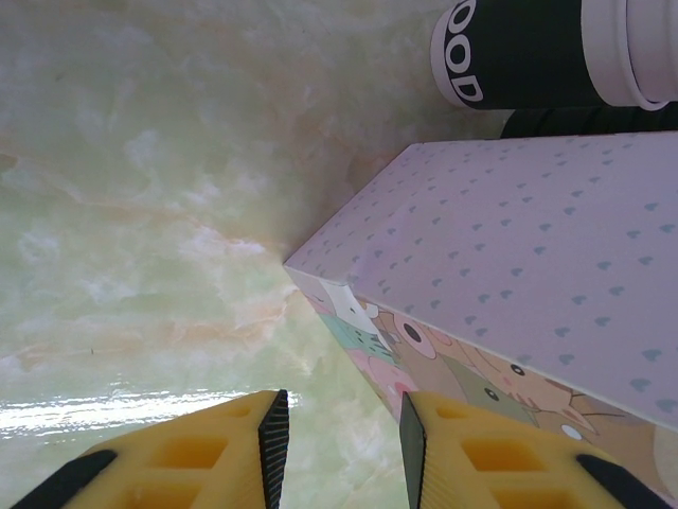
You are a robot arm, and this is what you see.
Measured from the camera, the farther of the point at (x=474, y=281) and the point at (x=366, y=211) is the point at (x=366, y=211).
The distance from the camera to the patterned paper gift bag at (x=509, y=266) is 14 centimetres.
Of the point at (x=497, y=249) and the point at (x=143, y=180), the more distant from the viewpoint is the point at (x=143, y=180).
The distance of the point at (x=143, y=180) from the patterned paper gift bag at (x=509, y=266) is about 14 centimetres.
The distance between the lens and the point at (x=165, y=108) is 17 centimetres.
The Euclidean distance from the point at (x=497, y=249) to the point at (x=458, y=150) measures 9 centimetres.
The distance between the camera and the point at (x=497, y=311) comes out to 13 centimetres.
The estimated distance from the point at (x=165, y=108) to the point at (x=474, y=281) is 14 centimetres.
